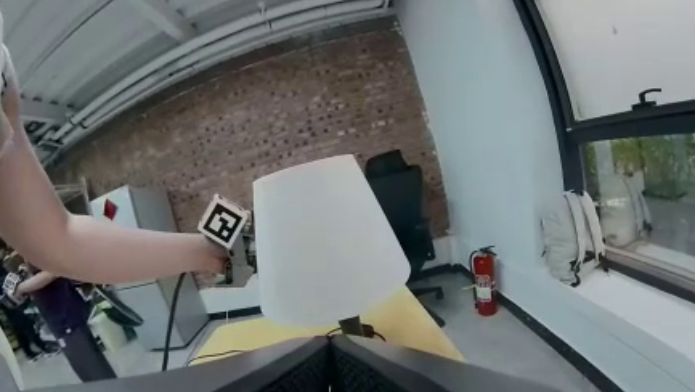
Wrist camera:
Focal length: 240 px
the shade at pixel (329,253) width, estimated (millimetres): 160
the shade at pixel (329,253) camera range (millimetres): 252
